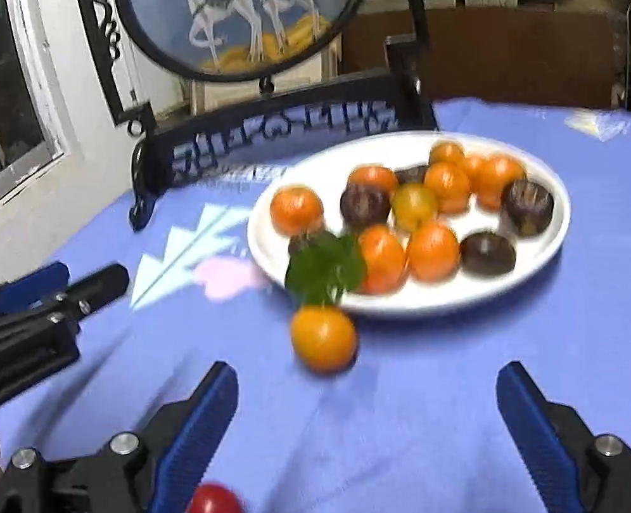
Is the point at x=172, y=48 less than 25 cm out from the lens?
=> no
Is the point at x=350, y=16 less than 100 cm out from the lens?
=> yes
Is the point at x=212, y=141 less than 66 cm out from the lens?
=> yes
